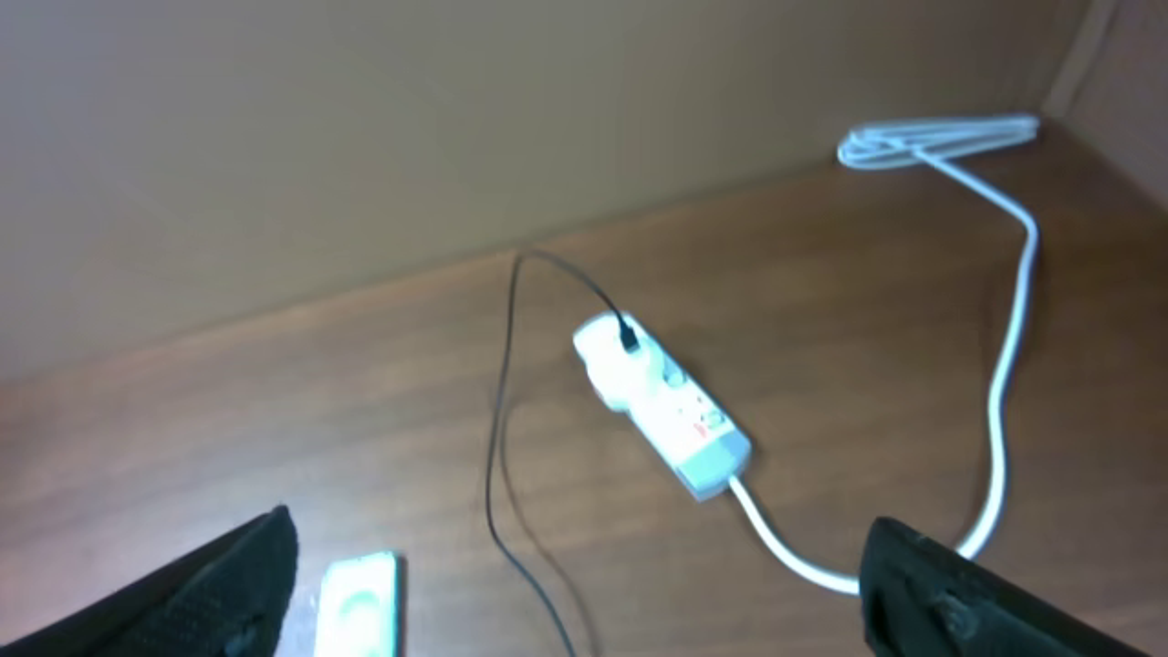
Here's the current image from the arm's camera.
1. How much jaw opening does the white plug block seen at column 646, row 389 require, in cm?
6.7
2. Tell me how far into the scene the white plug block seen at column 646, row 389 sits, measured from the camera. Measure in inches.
21.2
